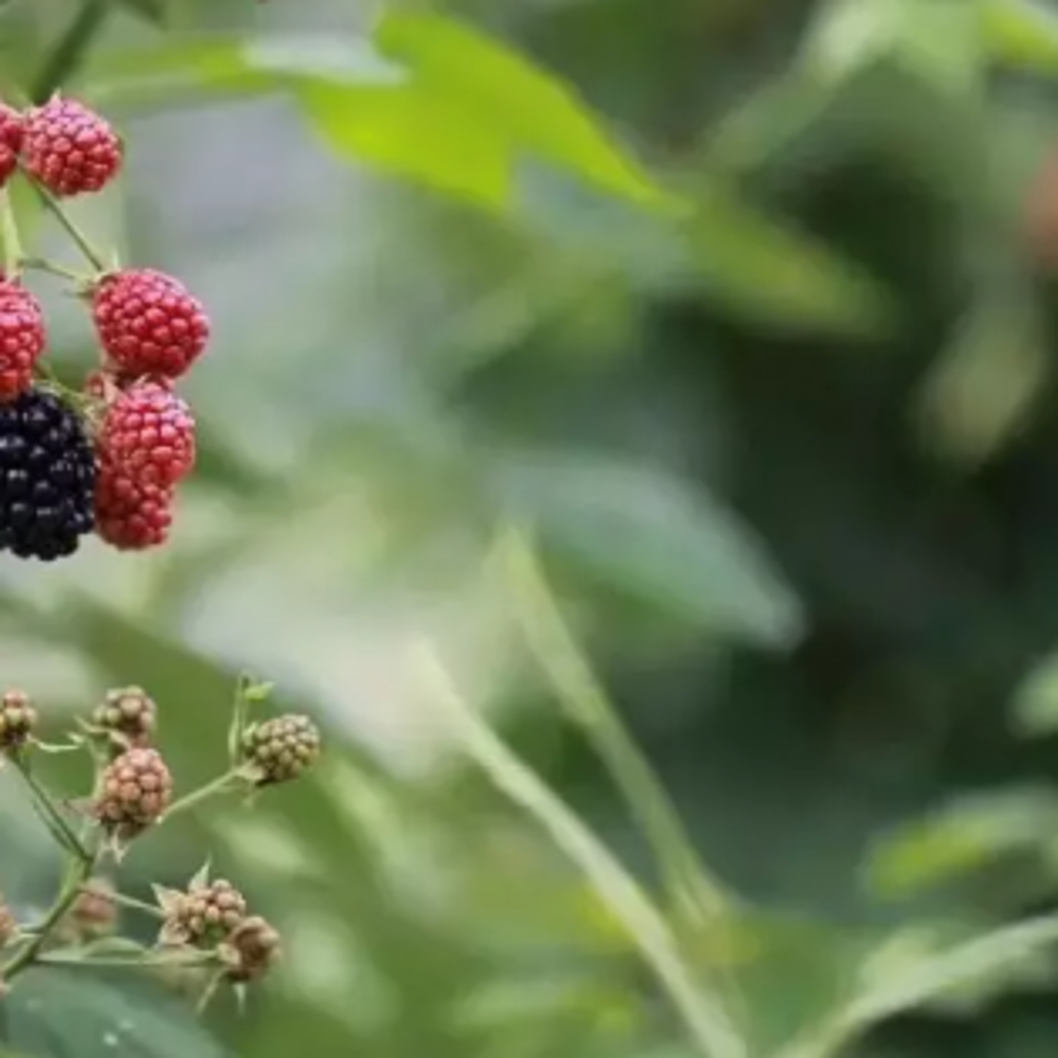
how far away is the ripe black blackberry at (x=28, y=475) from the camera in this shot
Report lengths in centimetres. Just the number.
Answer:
51.6
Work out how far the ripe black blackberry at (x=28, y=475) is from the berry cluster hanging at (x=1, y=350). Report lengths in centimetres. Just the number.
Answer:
1.6
